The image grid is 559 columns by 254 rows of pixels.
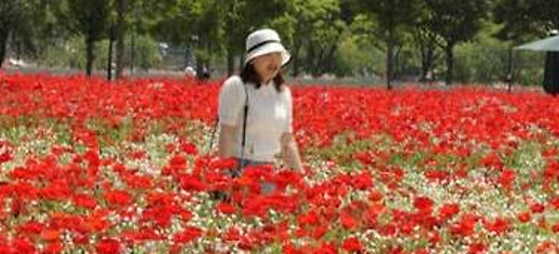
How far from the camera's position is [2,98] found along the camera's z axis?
17.7 m

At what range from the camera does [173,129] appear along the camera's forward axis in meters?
16.6

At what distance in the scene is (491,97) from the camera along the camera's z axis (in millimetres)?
25254

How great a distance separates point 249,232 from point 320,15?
61.6 metres

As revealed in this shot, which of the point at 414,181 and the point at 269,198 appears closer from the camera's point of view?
the point at 269,198

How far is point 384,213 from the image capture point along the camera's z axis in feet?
26.9

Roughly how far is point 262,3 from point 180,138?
28.7 metres

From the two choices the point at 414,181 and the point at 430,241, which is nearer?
the point at 430,241

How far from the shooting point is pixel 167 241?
6.94 m

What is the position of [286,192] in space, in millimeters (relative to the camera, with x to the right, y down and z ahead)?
(39, 376, 7208)

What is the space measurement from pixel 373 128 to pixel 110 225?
30.3ft

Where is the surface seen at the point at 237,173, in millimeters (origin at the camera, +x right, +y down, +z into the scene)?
(-267, 291, 7926)

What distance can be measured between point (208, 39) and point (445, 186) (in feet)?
107

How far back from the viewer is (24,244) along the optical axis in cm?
501

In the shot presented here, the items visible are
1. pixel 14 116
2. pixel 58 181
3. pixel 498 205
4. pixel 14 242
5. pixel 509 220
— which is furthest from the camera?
pixel 14 116

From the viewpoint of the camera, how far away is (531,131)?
17.4 metres

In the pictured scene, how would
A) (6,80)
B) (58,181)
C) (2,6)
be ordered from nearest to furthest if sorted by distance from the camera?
(58,181)
(6,80)
(2,6)

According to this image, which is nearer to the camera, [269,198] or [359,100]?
[269,198]

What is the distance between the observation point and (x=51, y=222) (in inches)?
246

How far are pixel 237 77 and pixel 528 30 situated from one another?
53.5 meters

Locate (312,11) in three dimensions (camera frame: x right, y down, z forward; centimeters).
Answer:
(172, -594, 6428)

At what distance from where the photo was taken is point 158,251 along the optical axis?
6837mm

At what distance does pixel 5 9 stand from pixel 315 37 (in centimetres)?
2545
